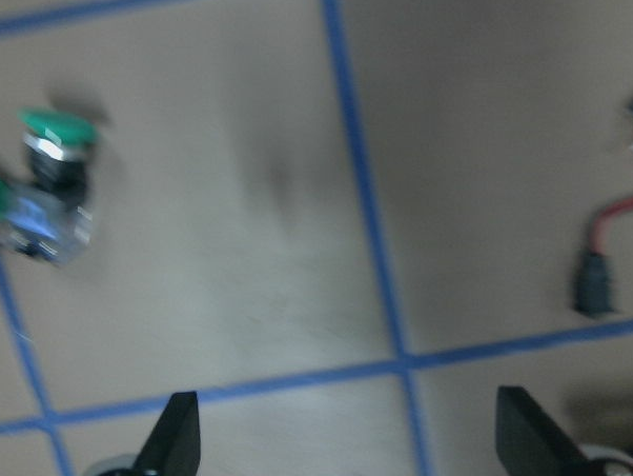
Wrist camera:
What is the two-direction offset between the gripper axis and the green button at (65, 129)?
left by 156 mm, up by 99 mm
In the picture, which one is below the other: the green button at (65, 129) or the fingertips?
the fingertips
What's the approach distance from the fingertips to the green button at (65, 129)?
140 mm
